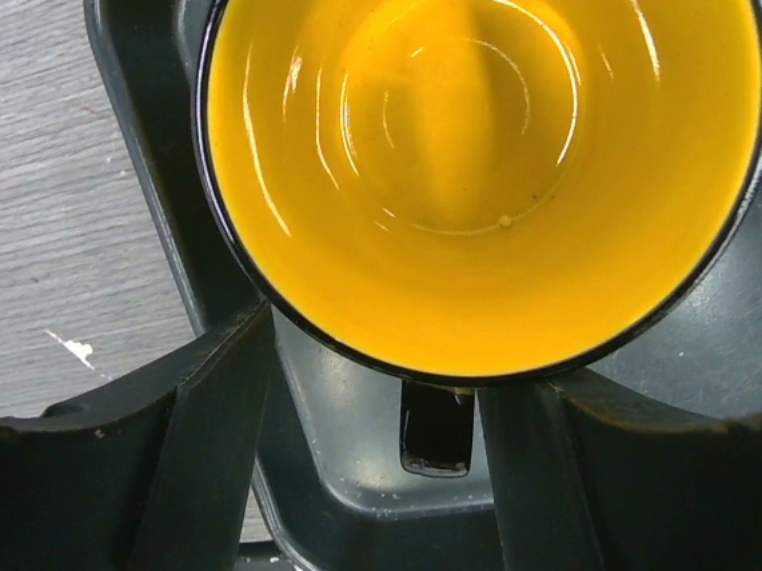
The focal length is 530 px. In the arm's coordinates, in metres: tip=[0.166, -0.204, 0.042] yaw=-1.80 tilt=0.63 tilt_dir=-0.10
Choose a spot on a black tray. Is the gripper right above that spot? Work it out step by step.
Black tray: pixel (340, 504)
Spot straight below the gripper: (380, 280)
Offset right in the picture ~ -0.015 m
Offset up in the picture ~ -0.095 m
Picture right, in the arm's axes = (cos(yaw), sin(yaw)) = (cos(-1.80), sin(-1.80)) = (-0.227, -0.974)
Picture up, in the arm's axes = (-sin(yaw), cos(yaw)) = (0.974, -0.227)
Move = offset right * picture right + offset up * picture up = -0.015 * (-0.227, -0.974) + (-0.095) * (0.974, -0.227) = (-0.089, 0.036) m
New position = tip + move = (0.166, -0.204) + (-0.089, 0.036) = (0.077, -0.168) m
Length of the move = sqrt((-0.089)**2 + 0.036**2) = 0.096 m
Lined up (within 0.02 m)? 0.096 >= 0.02, so no
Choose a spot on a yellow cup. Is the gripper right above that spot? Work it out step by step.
Yellow cup: pixel (482, 144)
Spot straight below the gripper: (380, 280)
Offset right in the picture ~ 0.029 m
Offset up in the picture ~ 0.047 m
Picture right, in the arm's axes = (cos(yaw), sin(yaw)) = (cos(-1.80), sin(-1.80)) = (-0.227, -0.974)
Picture up, in the arm's axes = (-sin(yaw), cos(yaw)) = (0.974, -0.227)
Move = offset right * picture right + offset up * picture up = 0.029 * (-0.227, -0.974) + 0.047 * (0.974, -0.227) = (0.039, -0.039) m
New position = tip + move = (0.166, -0.204) + (0.039, -0.039) = (0.205, -0.243) m
Length of the move = sqrt(0.039**2 + (-0.039)**2) = 0.055 m
Lined up (within 0.02 m)? 0.055 >= 0.02, so no
